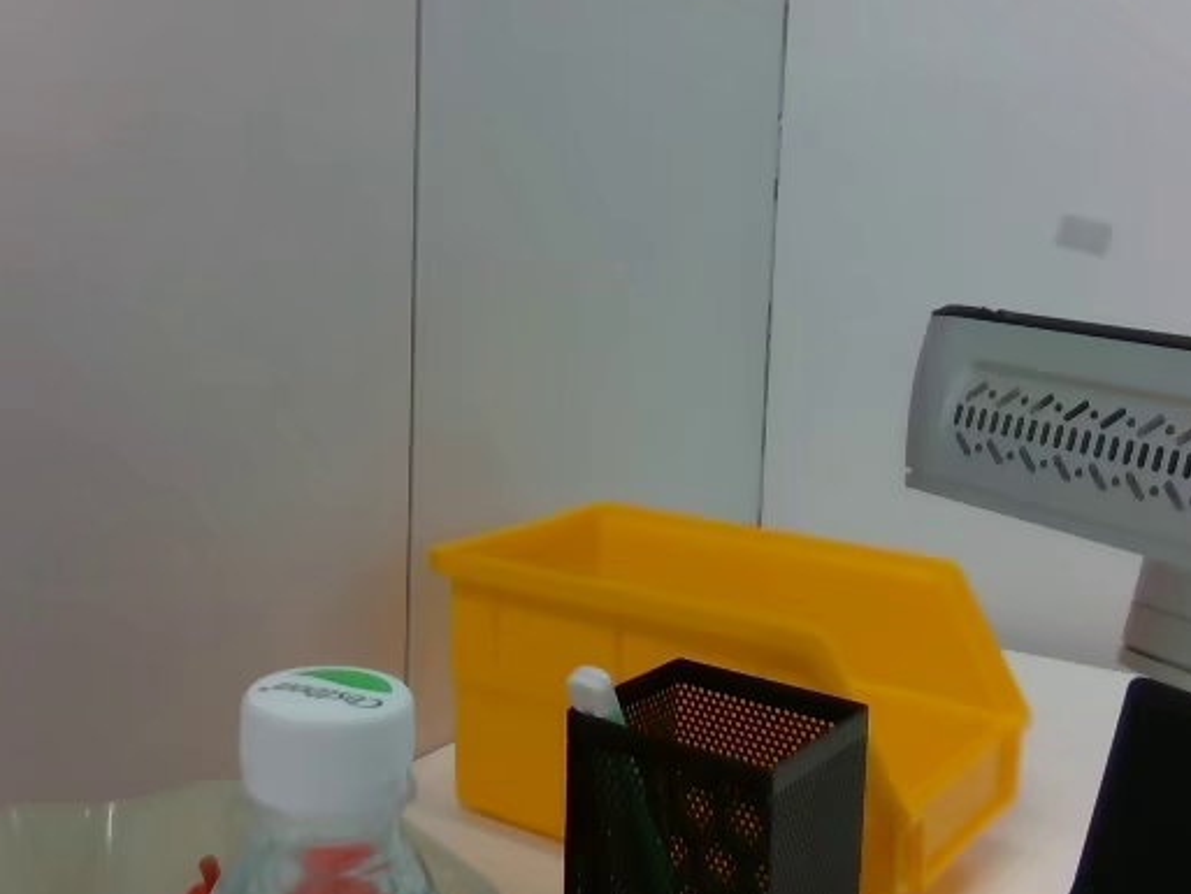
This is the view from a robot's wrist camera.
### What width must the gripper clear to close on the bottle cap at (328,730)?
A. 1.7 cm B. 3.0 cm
B

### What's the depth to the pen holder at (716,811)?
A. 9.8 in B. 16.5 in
B

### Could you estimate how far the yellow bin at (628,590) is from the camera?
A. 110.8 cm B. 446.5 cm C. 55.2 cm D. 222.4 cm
C

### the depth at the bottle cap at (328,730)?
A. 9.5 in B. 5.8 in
A

